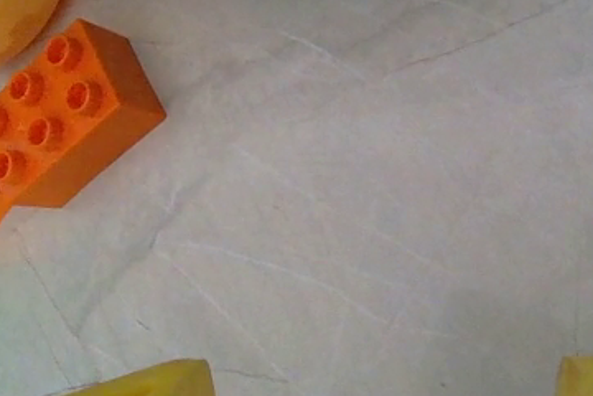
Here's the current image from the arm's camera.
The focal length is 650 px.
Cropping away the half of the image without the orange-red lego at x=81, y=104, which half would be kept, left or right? left
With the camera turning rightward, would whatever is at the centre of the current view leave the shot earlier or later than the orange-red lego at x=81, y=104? later
